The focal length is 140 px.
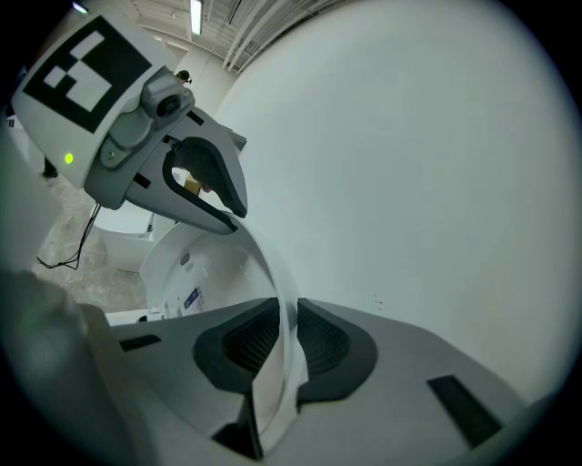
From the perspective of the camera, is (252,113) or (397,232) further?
(252,113)

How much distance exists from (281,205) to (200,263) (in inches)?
6.77

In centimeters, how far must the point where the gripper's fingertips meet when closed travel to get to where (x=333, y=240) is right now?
9.7

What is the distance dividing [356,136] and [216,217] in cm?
21.0

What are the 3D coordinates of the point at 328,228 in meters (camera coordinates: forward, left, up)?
(0.175, -0.051, 0.003)

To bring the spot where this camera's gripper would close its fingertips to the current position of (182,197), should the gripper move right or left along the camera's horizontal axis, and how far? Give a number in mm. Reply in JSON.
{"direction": "left", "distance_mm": 75}

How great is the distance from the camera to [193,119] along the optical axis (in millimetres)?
83

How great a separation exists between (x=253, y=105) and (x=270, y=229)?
0.683 metres

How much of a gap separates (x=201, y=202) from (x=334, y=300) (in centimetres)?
17.4

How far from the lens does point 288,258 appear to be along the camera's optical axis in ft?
0.698

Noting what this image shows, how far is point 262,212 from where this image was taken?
0.938ft

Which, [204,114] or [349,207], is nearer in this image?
[204,114]

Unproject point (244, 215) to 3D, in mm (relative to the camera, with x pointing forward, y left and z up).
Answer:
(141, 48, 17)

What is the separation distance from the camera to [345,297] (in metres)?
0.144

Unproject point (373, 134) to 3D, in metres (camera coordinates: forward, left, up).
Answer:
(0.147, -0.113, 0.131)

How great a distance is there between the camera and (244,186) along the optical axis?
132 millimetres

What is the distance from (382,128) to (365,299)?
216mm

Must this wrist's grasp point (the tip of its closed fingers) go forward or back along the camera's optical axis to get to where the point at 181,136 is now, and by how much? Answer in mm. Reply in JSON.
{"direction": "back", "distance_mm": 27}

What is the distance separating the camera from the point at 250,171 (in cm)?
36.2

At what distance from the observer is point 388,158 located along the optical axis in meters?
0.133

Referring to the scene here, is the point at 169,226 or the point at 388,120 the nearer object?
the point at 388,120

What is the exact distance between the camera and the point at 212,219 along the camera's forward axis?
11.0 cm

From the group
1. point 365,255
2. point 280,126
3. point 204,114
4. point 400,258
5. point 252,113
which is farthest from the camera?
point 252,113

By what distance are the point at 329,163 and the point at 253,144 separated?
1.063 ft

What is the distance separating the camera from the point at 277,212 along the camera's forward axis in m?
0.251

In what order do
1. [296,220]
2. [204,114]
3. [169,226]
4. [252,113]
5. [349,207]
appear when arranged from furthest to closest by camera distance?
1. [169,226]
2. [252,113]
3. [296,220]
4. [349,207]
5. [204,114]

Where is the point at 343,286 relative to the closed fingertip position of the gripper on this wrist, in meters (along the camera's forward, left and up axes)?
(0.042, -0.070, -0.011)
